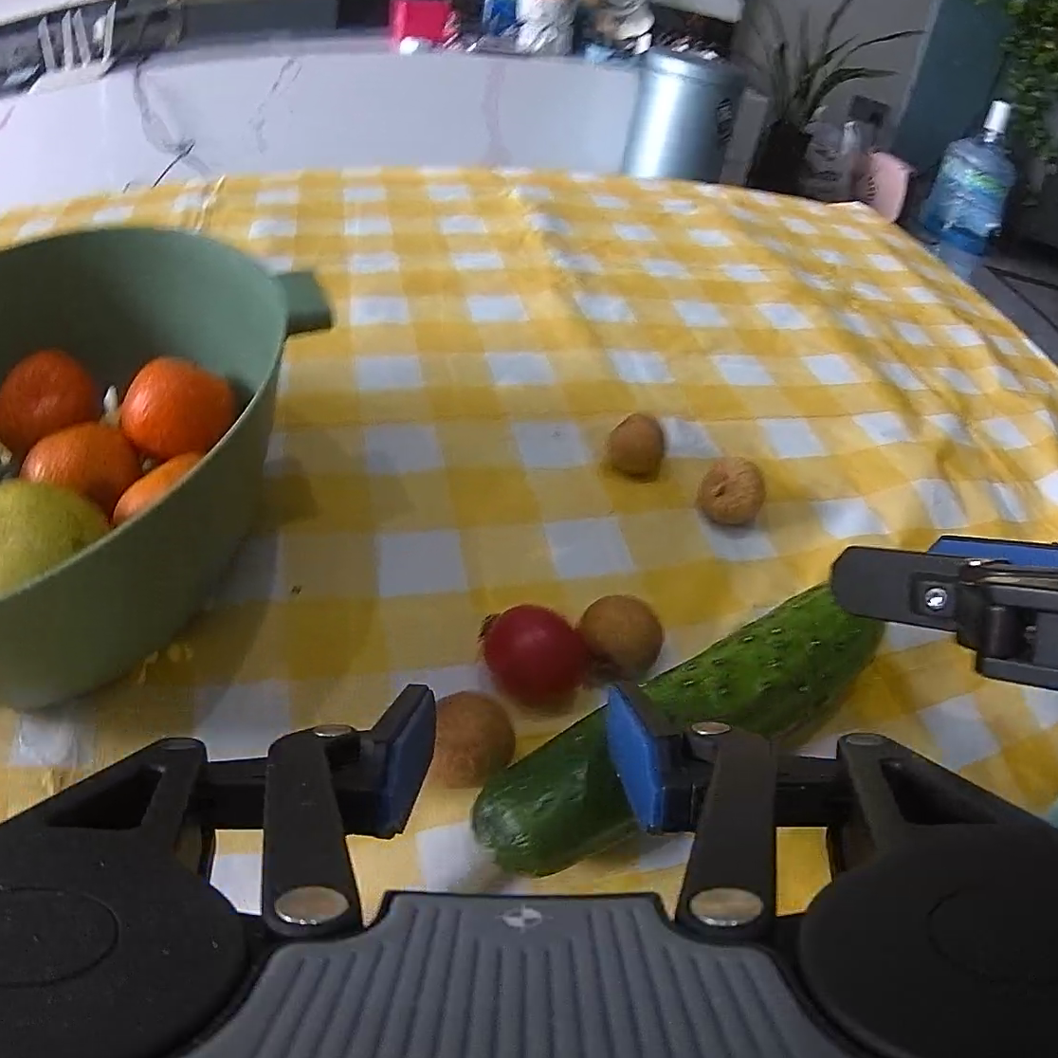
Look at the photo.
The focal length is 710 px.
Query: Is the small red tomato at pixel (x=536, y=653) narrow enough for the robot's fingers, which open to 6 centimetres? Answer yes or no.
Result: Yes.
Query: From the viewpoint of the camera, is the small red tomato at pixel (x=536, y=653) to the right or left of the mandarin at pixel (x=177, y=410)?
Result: Right.
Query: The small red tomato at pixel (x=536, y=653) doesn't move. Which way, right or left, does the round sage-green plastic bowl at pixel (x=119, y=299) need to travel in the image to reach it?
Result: Right.
